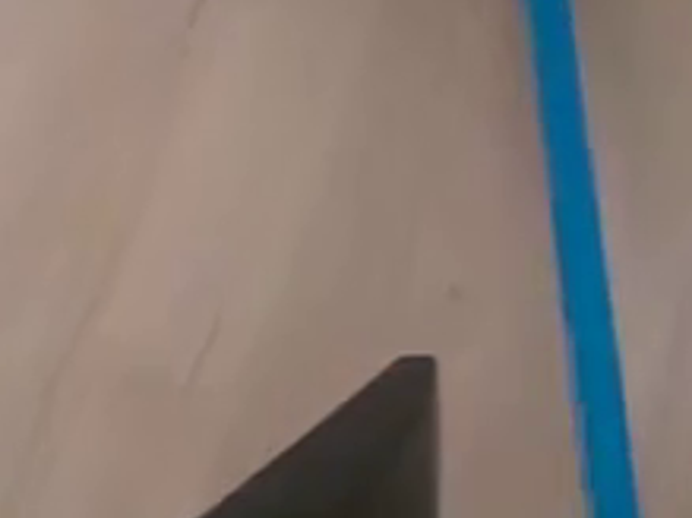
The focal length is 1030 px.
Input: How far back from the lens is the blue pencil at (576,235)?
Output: 17.1 centimeters
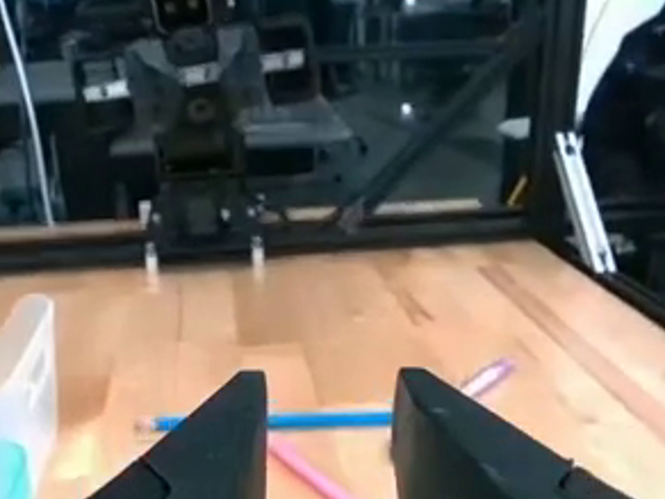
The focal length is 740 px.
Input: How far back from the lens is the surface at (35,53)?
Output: 106.7 centimeters
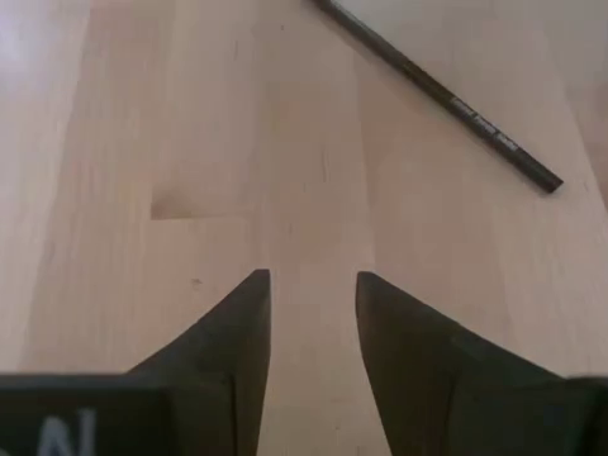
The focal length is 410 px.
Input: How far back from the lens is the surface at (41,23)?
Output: 22.2 centimeters
